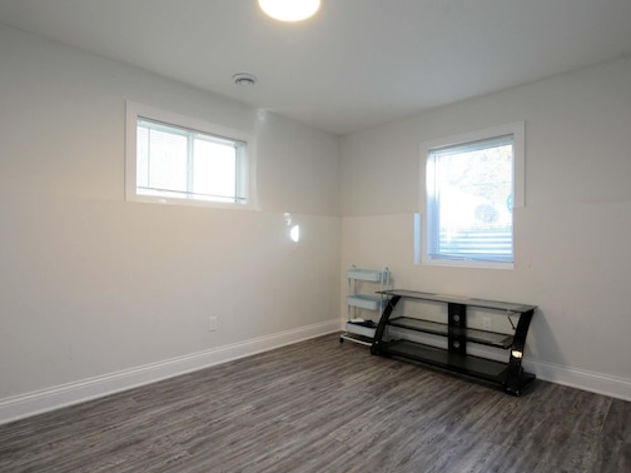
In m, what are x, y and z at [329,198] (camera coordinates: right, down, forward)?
(0.19, -0.50, 4.68)

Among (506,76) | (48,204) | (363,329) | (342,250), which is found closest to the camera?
(48,204)

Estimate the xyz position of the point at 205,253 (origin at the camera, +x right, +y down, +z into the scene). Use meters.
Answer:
(-1.02, 0.16, 3.34)

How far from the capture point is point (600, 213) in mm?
2828

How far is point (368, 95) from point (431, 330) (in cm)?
235

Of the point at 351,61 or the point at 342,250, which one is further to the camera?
the point at 342,250

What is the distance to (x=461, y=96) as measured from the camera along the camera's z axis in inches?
139

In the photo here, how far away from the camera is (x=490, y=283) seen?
3.41 m

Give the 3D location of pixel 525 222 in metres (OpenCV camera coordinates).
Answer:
(1.86, -0.13, 3.21)

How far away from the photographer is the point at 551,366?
3.04 metres

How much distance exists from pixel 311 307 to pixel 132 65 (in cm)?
304

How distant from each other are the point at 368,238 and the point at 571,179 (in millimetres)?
2117

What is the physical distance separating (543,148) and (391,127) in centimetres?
165

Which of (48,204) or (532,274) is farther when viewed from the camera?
(532,274)

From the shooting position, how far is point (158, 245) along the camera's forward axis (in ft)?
9.90

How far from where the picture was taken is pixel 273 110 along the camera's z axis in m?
3.91

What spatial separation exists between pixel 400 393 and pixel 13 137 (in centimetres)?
330

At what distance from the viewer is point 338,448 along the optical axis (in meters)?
2.05

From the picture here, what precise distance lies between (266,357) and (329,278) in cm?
138

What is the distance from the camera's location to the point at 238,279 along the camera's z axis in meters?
3.61

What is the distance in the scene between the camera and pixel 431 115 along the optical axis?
389 cm

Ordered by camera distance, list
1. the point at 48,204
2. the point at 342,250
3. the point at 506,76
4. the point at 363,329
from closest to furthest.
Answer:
the point at 48,204
the point at 506,76
the point at 363,329
the point at 342,250
